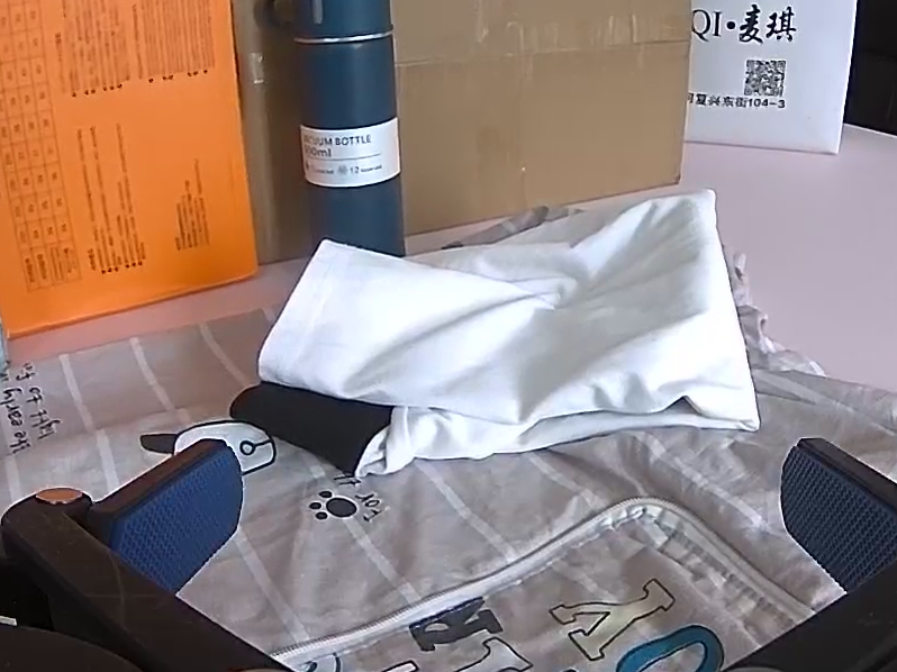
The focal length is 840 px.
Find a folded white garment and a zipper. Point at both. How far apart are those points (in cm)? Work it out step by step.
Folded white garment: at (535, 319), depth: about 45.2 cm
Zipper: at (490, 581), depth: about 31.2 cm
Offset in the image plane: about 9.5 cm
Depth offset = 45.2 - 31.2 = 14.0 cm
Distance = sqrt(offset in the image plane^2 + depth offset^2) = sqrt(9.5^2 + 14.0^2) = 16.9 cm
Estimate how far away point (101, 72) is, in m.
0.501
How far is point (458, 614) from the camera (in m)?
0.295
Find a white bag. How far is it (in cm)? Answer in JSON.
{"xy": [771, 38], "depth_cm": 84.8}
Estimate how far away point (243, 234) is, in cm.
59.1
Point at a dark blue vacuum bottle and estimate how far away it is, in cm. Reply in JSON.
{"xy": [346, 123], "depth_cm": 53.9}
